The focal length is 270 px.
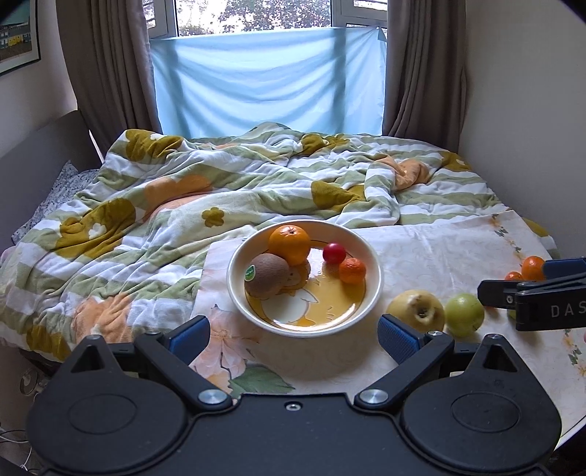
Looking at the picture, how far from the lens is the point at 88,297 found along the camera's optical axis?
572 mm

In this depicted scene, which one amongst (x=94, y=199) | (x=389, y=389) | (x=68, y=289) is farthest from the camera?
(x=94, y=199)

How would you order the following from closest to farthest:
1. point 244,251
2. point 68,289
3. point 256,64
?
point 244,251, point 68,289, point 256,64

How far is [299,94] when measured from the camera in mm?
1303

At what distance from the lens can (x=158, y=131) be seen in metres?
1.222

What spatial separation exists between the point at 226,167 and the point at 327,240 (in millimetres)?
616

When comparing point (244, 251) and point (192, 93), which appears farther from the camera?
point (192, 93)

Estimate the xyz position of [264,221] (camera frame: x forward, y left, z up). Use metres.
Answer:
(0.760, 0.079, 0.097)

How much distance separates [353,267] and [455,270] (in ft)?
0.576

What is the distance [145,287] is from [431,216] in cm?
82.7

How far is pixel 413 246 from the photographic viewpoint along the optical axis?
0.402 metres

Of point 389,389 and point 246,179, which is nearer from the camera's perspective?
point 389,389

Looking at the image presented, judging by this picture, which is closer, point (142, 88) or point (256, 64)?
point (142, 88)

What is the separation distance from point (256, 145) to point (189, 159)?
0.298m

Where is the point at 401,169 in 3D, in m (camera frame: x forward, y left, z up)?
(0.913, -0.399, 0.318)

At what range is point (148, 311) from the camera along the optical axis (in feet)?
1.764

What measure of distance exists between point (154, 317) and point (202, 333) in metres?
0.486

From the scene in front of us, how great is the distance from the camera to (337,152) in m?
1.064

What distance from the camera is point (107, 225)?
75.0cm

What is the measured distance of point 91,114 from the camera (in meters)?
1.023

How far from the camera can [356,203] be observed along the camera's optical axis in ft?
2.340

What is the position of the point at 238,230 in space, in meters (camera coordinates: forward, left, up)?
(0.732, 0.147, 0.069)

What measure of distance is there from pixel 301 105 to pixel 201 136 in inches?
23.42
